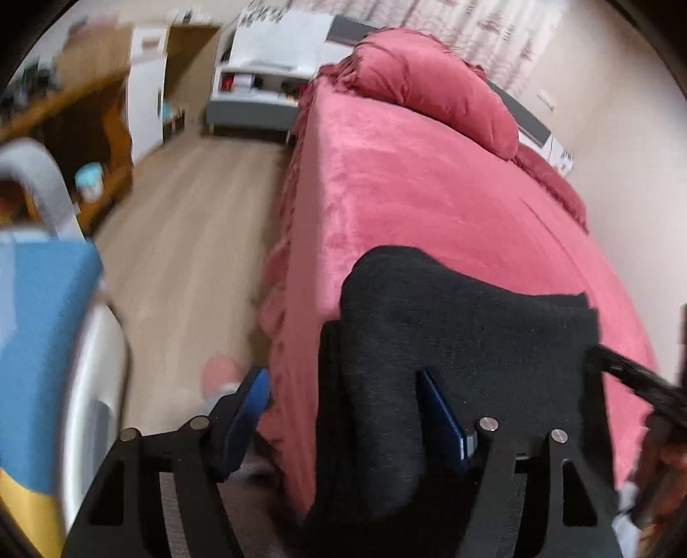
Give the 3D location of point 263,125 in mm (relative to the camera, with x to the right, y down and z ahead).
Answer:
(-401, -902, 1130)

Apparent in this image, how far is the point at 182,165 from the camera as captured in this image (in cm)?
94.9

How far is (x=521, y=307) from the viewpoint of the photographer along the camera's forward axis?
0.135 meters

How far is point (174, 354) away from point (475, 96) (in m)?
1.296

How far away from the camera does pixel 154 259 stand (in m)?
0.646

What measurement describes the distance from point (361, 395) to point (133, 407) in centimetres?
60.1

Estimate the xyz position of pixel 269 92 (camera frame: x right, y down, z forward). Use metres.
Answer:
(-0.404, -1.165, 1.120)

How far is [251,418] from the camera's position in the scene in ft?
0.265

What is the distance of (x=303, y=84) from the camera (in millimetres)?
1108

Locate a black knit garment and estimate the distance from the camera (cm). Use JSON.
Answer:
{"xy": [472, 326], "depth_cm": 11.5}

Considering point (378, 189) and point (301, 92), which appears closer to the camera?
point (378, 189)

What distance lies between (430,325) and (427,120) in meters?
0.897

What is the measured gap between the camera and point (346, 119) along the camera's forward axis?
17.62 inches

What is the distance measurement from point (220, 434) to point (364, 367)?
56mm

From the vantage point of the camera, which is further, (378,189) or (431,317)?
(378,189)

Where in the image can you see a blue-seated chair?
(38,309)

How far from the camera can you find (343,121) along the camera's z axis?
0.438 metres

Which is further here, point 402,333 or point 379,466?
point 402,333

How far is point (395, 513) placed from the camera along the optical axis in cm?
6.6

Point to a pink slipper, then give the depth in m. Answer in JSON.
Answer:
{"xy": [219, 369], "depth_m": 0.495}

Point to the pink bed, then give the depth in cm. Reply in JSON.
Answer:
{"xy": [429, 193], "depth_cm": 31.9}
